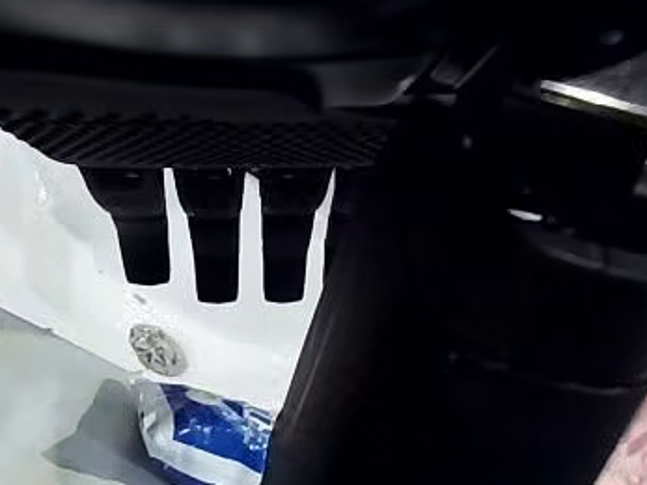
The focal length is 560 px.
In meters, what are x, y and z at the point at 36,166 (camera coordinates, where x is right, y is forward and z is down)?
(-0.229, 0.467, -0.058)

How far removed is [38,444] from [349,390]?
0.156 metres

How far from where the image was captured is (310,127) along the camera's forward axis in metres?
0.070

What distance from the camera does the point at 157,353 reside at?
1.583 feet

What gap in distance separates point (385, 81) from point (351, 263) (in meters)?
0.017

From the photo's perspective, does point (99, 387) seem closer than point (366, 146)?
No

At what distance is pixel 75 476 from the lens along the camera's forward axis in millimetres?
169

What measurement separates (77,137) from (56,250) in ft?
1.480

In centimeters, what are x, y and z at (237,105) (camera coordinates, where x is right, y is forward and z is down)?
(-0.9, 6.3, -1.4)

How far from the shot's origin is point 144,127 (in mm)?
70

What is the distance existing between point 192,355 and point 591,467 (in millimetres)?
490

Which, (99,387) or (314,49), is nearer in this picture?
(314,49)

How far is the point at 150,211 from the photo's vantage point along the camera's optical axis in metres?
0.122

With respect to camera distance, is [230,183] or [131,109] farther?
[230,183]

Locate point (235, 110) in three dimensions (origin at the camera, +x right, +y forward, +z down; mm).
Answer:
(-9, 65, -14)

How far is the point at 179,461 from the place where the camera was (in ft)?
0.559

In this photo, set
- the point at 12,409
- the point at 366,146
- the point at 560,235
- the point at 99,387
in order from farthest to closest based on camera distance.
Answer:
1. the point at 99,387
2. the point at 12,409
3. the point at 366,146
4. the point at 560,235

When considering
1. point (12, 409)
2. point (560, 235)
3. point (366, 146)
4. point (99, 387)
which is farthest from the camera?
point (99, 387)

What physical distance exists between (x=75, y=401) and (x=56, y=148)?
143 mm

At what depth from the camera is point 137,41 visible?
53 mm

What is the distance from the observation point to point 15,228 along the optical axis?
447mm

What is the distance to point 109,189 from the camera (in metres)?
0.109
